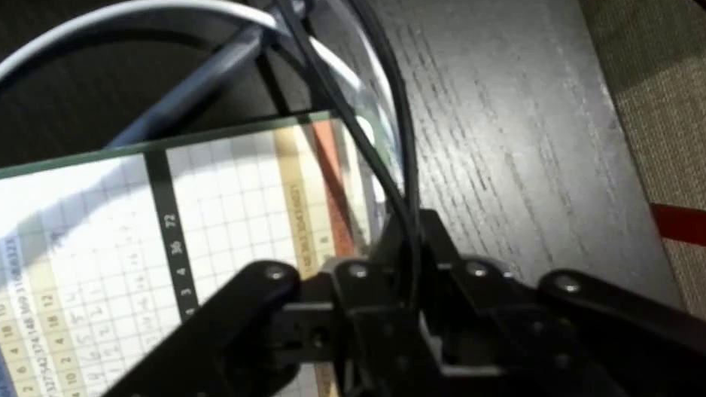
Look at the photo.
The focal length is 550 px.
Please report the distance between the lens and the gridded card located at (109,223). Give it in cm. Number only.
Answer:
16.4
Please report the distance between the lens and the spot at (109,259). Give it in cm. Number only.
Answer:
16.6
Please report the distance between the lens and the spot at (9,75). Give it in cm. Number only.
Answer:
15.6
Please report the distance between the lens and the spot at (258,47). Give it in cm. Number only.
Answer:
17.1
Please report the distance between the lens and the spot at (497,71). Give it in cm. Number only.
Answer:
19.4
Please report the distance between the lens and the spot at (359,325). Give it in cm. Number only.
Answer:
10.2
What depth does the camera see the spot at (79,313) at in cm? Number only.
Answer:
16.7
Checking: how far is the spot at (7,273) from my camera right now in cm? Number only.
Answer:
15.9
